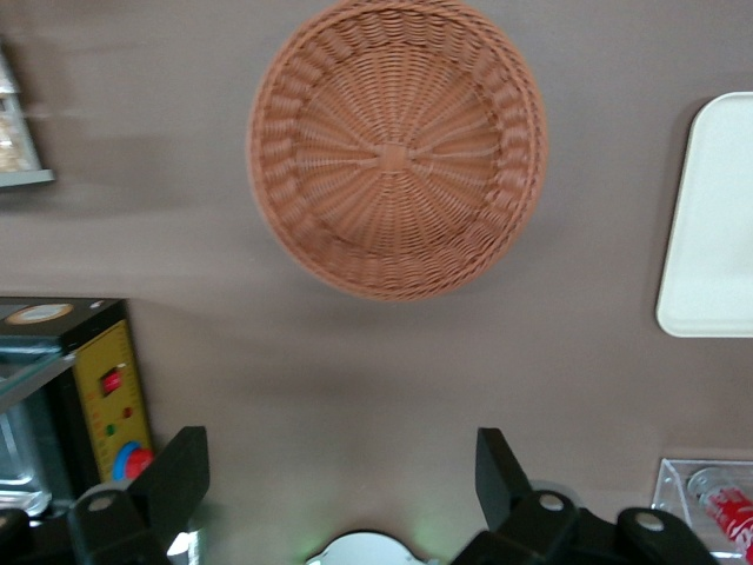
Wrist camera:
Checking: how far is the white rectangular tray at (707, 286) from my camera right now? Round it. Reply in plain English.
Judging by eye, the white rectangular tray at (707, 286) is 0.52 m from the camera.

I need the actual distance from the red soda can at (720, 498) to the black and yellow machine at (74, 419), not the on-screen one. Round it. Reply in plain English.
The straight-line distance between the red soda can at (720, 498) and the black and yellow machine at (74, 419) is 0.76 m.

